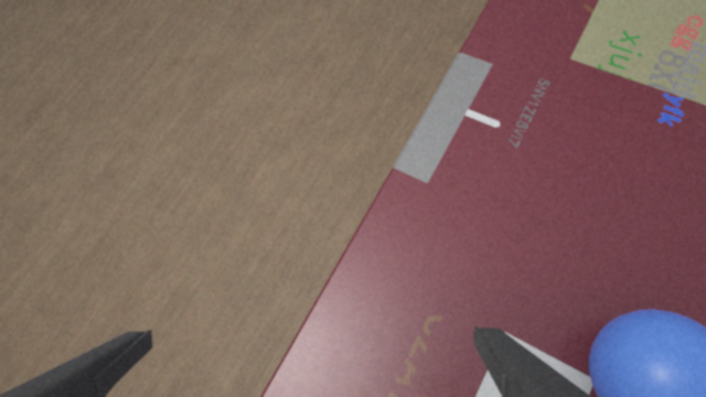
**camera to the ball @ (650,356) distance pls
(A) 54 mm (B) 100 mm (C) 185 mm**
(C)

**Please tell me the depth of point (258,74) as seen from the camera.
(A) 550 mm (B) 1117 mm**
(B)

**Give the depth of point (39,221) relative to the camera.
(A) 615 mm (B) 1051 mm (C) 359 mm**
(B)

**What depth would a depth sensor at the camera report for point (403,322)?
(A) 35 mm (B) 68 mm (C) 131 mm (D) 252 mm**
(D)

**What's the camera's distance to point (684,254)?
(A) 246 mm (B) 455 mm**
(A)

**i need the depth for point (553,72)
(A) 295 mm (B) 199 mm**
(A)

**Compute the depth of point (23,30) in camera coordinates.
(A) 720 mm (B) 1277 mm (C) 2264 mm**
(B)

